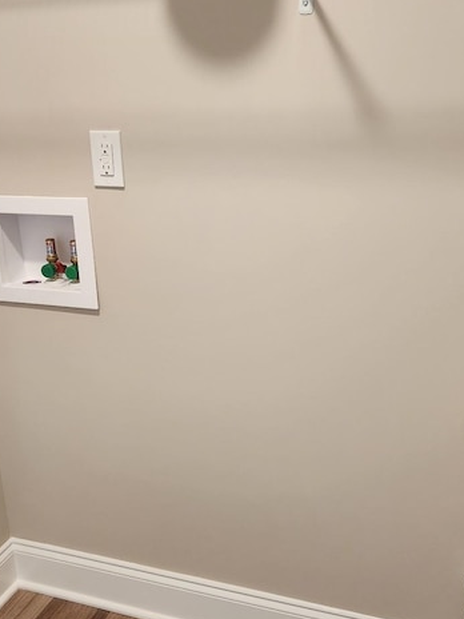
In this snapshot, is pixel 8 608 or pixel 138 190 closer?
pixel 138 190

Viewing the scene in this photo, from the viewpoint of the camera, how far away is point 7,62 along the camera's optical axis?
5.16ft

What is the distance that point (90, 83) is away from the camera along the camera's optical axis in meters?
1.52

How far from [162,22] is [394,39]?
443 millimetres

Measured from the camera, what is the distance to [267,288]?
1531mm

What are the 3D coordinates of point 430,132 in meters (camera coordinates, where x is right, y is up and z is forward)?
(0.35, 0.31, 1.33)

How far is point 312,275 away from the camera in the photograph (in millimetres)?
1489

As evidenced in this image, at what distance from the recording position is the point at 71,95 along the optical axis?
1.54 metres

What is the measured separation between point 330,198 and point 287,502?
704 millimetres

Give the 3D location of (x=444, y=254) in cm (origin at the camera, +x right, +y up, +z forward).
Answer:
(39, 10, 139)

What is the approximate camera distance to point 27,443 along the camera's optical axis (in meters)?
1.91

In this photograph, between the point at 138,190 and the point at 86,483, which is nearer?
the point at 138,190

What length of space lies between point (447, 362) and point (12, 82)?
1066mm

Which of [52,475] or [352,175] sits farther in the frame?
[52,475]

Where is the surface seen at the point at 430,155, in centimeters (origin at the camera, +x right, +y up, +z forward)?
(35, 27, 134)

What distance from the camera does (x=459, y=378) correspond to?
1456 millimetres

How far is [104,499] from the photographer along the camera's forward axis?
188cm

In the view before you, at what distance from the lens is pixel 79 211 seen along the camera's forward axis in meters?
1.61

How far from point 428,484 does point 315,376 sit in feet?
1.06

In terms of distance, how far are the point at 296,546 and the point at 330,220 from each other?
770 millimetres

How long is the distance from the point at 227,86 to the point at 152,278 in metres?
0.44
